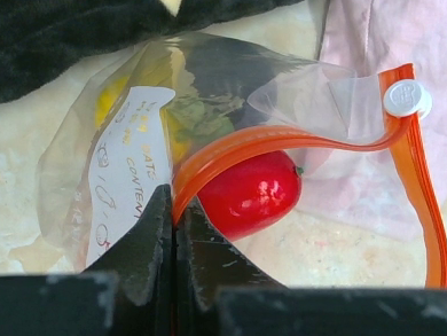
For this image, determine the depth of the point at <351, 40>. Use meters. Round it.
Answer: Approx. 0.36 m
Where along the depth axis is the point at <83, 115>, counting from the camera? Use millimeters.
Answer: Approx. 338 mm
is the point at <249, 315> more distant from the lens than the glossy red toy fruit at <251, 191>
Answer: No
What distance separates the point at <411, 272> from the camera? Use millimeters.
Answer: Approx. 374 mm
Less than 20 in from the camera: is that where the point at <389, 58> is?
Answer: Yes
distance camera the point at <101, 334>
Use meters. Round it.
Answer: Approx. 0.03 m
